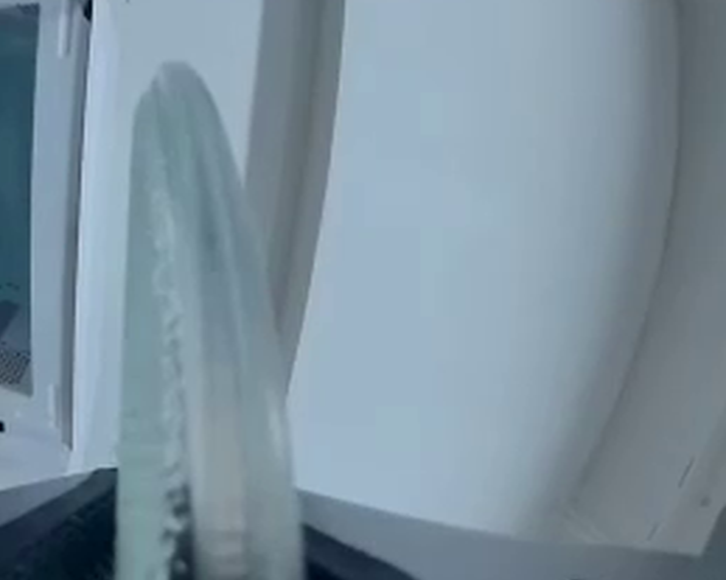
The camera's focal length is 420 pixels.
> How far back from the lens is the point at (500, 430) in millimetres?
Approximately 1570 mm
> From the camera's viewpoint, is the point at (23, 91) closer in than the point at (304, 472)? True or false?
True
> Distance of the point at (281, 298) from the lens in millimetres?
Approximately 1143 mm
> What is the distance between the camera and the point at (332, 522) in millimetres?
Approximately 87 mm
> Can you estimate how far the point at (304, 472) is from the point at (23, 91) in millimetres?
Approximately 1169 mm
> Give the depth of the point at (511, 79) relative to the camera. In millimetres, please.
Approximately 1197 mm
